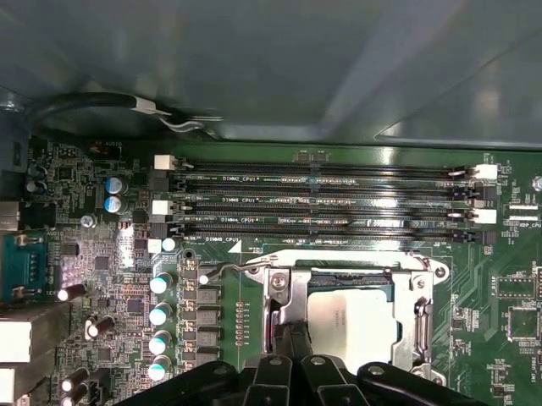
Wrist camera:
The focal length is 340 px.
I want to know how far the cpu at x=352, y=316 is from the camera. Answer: 6.4 inches
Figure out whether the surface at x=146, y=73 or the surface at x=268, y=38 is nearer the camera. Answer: The surface at x=268, y=38
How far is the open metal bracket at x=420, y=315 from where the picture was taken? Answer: 6.4 inches
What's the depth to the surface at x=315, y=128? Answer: 6.0 inches
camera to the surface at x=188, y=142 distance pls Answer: 6.6 inches
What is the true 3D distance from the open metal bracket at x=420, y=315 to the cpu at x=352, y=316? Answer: 1.3 inches
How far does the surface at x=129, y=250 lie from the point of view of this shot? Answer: 6.6 inches
